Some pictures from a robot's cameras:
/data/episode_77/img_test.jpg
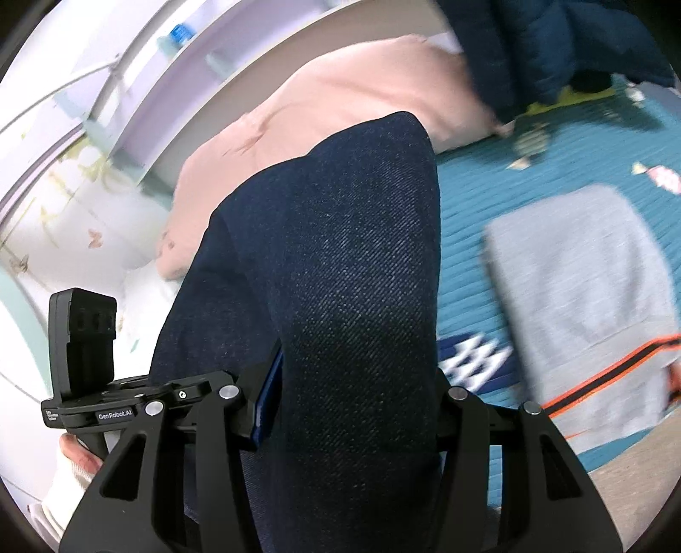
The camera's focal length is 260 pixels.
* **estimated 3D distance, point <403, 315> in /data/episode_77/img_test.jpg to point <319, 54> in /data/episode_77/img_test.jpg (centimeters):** 112
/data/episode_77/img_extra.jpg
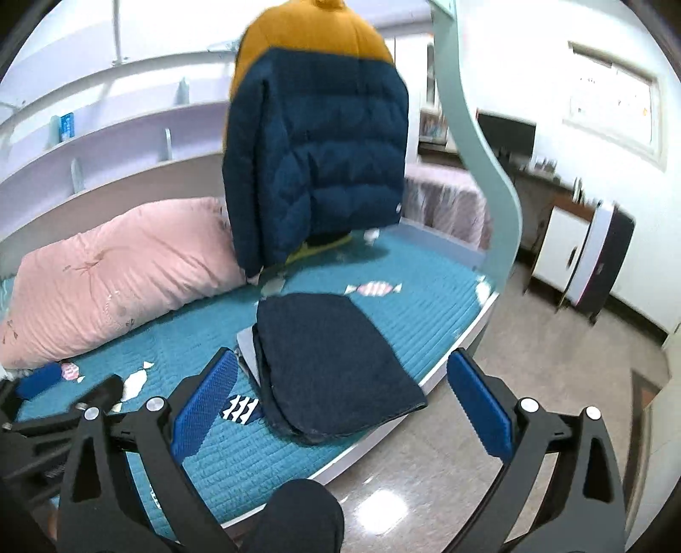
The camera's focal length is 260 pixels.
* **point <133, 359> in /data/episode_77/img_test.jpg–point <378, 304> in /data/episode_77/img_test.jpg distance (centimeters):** 83
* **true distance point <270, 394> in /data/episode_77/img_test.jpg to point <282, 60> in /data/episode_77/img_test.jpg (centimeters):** 116
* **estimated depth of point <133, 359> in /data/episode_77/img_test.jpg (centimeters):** 58
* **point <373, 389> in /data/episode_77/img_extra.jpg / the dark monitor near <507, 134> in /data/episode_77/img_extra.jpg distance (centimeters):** 213
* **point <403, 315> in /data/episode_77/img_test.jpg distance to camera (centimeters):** 8
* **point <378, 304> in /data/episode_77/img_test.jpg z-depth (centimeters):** 8
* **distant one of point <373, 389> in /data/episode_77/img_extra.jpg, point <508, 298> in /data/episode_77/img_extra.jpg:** point <508, 298> in /data/episode_77/img_extra.jpg
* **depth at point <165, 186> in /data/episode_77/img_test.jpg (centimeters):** 118
